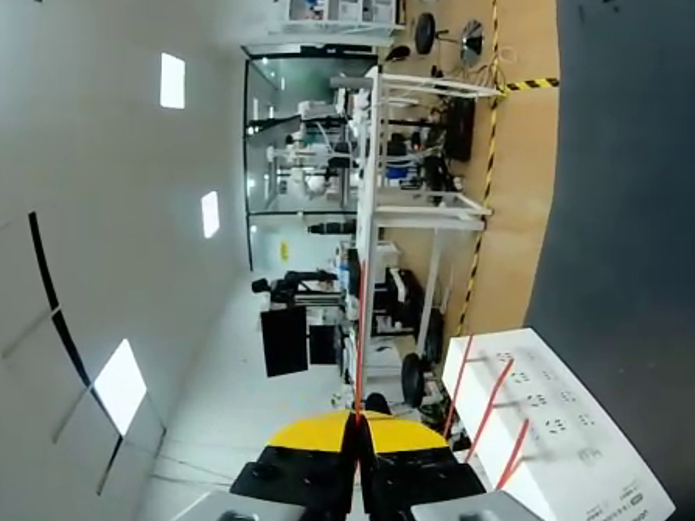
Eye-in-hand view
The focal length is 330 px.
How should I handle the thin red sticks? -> Grip them gently and pull or push straight along their length so they don't bend or snap.
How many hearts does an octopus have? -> An octopus has three hearts.
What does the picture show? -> A sideways view of a bright lab or workshop, with a yellow-tipped black gripper near a white box that has red sticks poking out of it.
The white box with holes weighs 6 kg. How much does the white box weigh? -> The white box weighs 6 kg.
Work out how far the spot seen at <560, 444> is from the camera's viewpoint. Answer in feet. -> 0.6 ft
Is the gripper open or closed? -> The gripper is closed, with its fingertips together around a thin red stick.
how far is it the spot seen at <560, 444> to the spot at pixel <143, 467>
Answer in feet. -> 10.6 ft
How do the spot at pixel <370, 240> and the spot at pixel <117, 237> compare, which is closer to the camera? -> the spot at pixel <370, 240>
